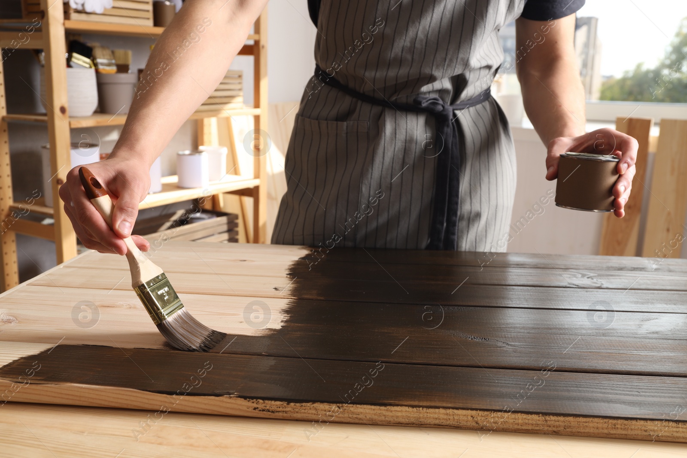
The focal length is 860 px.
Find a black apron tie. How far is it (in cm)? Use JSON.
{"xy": [444, 156], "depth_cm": 130.2}
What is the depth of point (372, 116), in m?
1.303
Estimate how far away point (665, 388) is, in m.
0.963
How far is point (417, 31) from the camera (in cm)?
126.8
